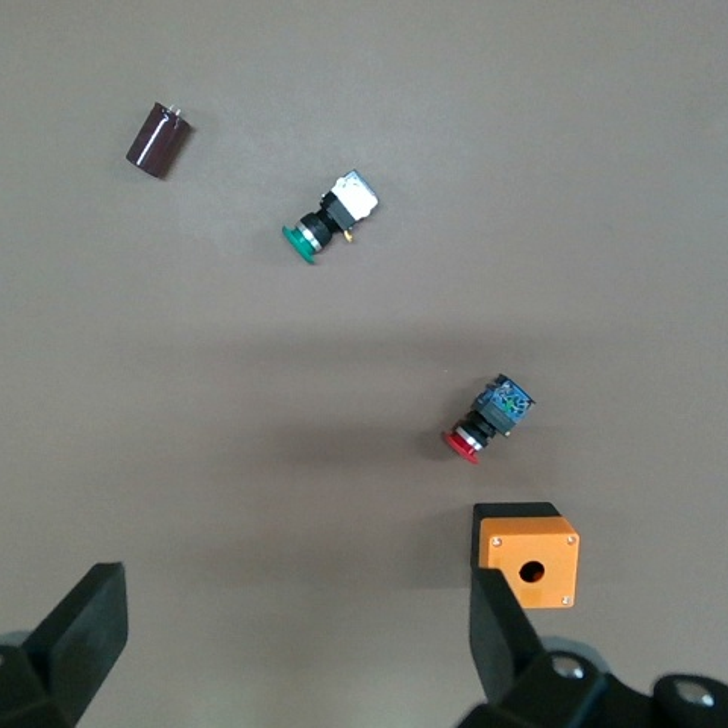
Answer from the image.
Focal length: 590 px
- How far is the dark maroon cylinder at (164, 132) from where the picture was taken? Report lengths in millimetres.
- 461 millimetres
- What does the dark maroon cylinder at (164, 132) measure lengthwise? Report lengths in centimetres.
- 5.3 centimetres
